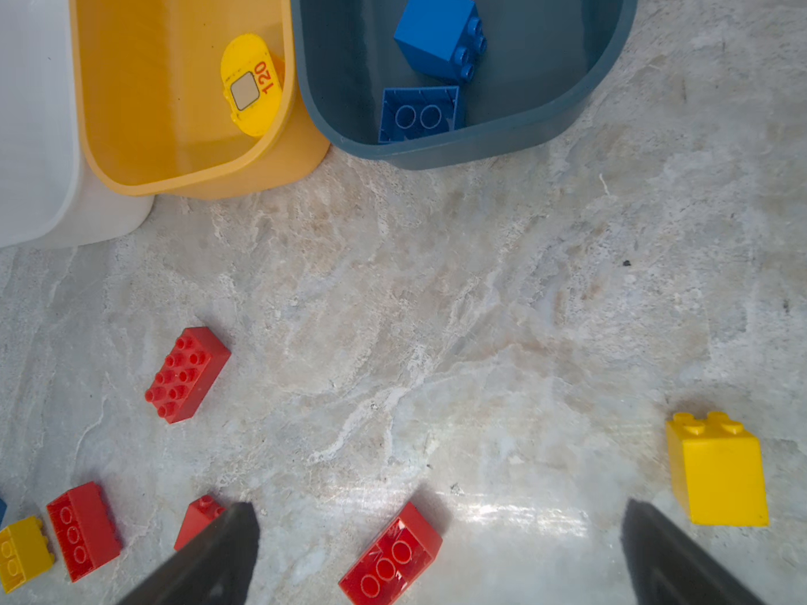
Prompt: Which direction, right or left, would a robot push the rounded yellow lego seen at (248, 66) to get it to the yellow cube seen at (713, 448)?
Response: Right

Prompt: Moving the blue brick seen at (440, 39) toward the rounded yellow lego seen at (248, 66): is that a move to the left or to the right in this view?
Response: Left

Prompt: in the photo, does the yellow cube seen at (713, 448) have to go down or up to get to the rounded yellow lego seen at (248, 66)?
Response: Up

